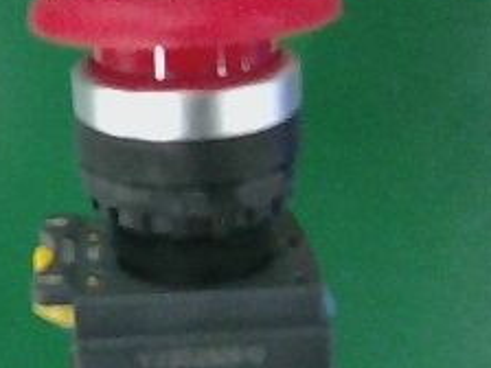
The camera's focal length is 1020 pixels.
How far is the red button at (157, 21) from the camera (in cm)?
13.3
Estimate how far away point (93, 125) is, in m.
0.132
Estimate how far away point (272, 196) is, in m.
0.134
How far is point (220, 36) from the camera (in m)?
0.125
